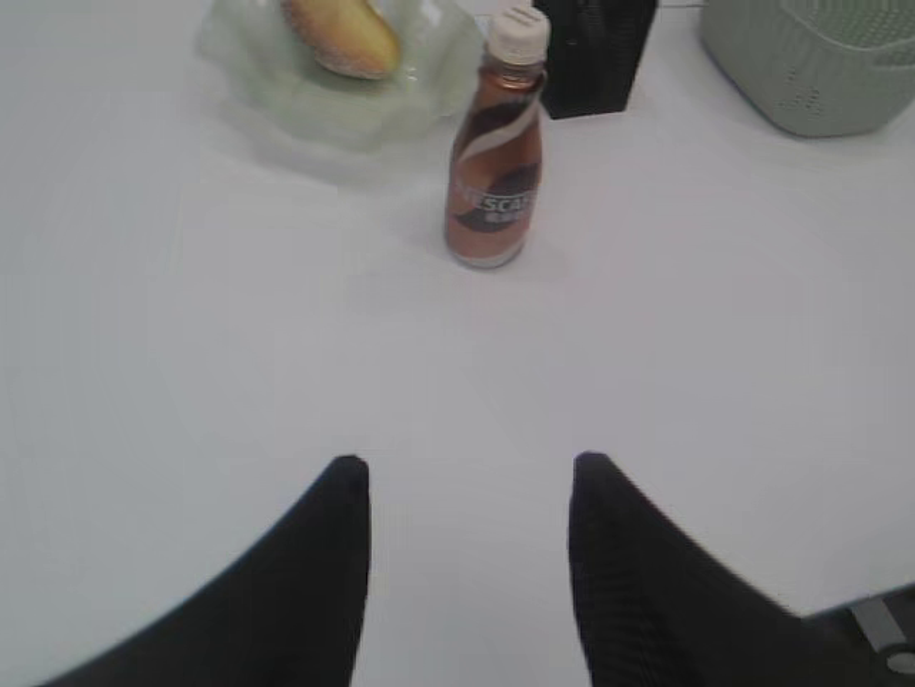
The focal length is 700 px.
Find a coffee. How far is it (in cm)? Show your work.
Pixel: (498, 143)
Edges: (459, 131), (540, 138)
Size in pixels = √((540 - 459)² + (138 - 131)²) = 81 px
True size ≈ 4.8 cm
Distance from the camera = focal length · true size / size in pixels = 700 · 4.8 / 81 = 41.5 cm
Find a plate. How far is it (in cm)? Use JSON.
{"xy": [286, 100], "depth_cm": 56.1}
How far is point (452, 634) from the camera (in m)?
0.33
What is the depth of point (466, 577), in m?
0.35
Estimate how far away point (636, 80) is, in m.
0.64
